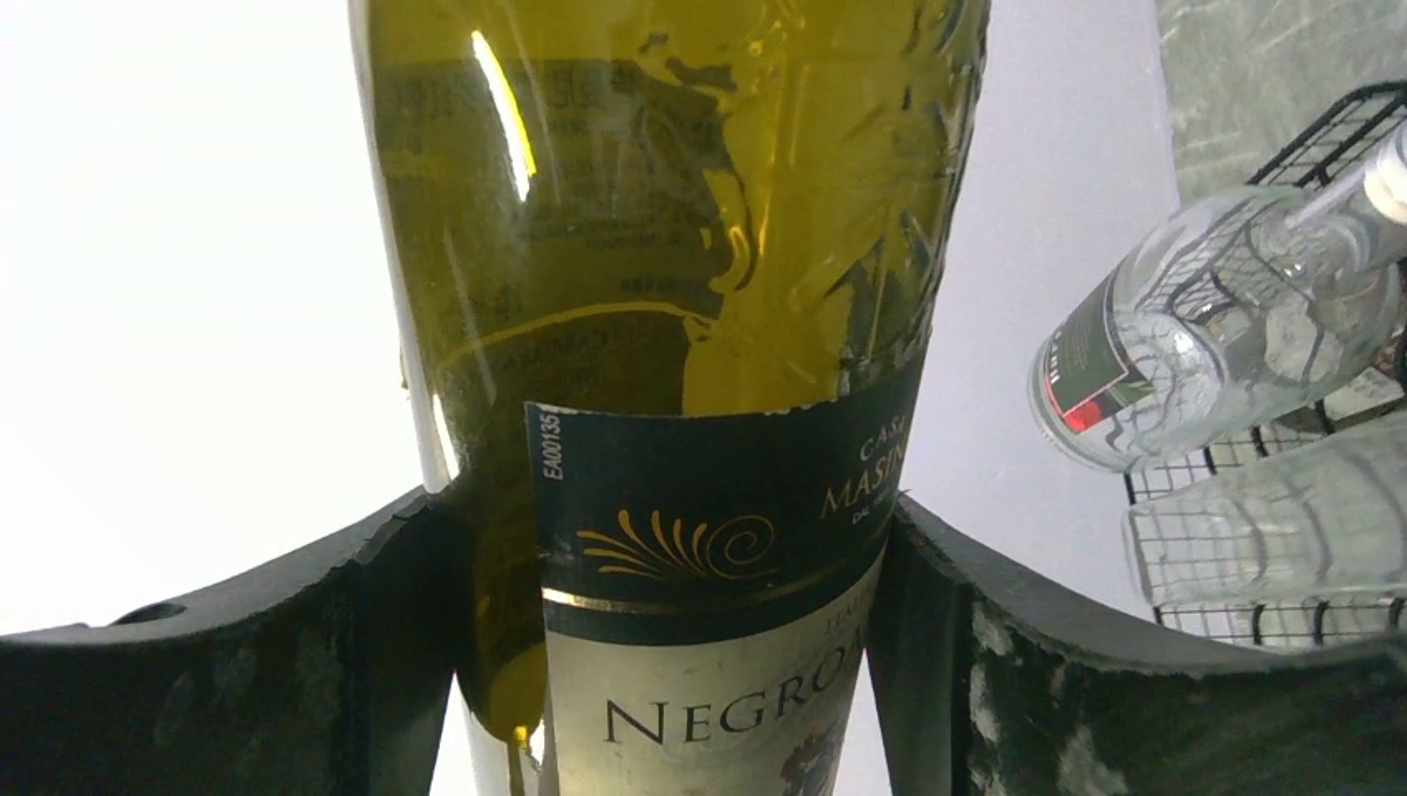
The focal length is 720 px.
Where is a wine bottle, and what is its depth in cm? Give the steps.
Pixel: (1233, 322)
Endpoints: (1194, 204), (1277, 414)
Size in the image = sqrt((1277 - 1194)^2 + (414 - 204)^2) = 226 px
Physical size: about 8.9 cm
Depth = focal length * physical size / size in the image = 720 * 8.9 / 226 = 28.4 cm
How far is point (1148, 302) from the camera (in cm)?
29.6
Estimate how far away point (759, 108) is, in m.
0.065
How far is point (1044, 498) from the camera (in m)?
0.560
